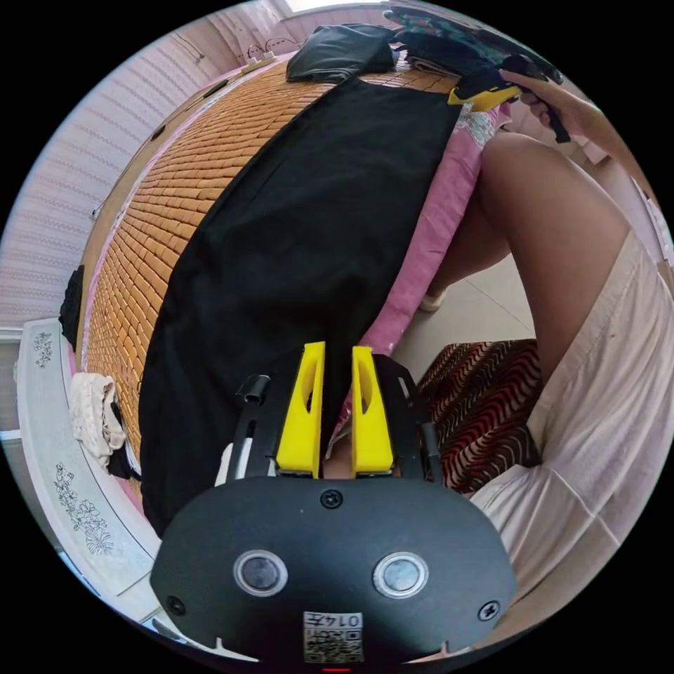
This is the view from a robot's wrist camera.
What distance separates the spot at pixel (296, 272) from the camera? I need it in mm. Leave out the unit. 181
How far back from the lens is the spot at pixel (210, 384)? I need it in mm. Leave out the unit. 195
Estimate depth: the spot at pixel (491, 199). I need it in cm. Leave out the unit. 19.2
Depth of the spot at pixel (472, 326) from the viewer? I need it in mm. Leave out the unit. 643
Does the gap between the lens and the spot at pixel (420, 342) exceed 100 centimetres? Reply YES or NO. NO
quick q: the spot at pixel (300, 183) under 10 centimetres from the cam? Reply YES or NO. NO
